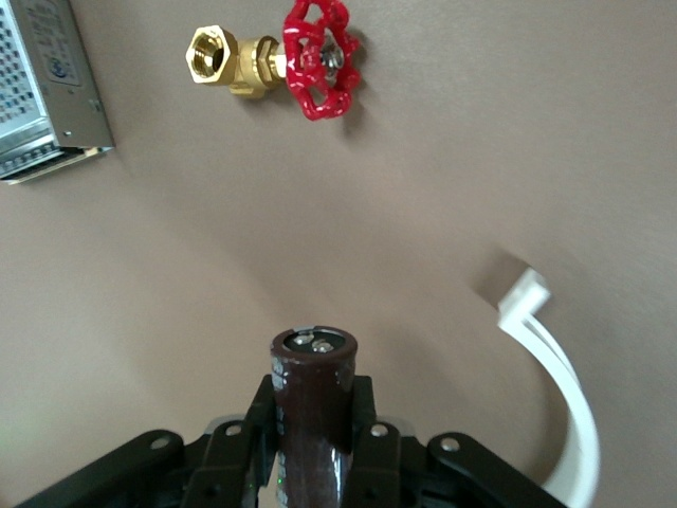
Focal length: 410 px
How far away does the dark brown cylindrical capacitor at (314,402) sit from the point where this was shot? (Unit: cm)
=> 13.2 cm.
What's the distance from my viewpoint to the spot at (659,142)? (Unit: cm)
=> 16.9 cm.
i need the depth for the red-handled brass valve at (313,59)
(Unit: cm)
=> 16.1 cm.
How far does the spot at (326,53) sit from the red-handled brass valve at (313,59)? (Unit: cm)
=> 1.3 cm.
